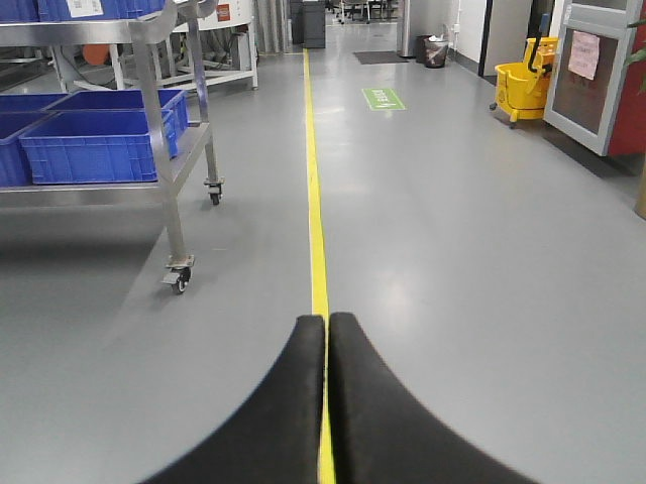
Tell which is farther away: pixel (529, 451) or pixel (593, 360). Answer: pixel (593, 360)
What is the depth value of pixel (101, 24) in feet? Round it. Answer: 5
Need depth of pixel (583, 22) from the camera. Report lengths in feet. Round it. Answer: 9
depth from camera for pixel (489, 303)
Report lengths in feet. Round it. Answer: 5
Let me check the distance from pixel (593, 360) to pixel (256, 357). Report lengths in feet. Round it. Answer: 3
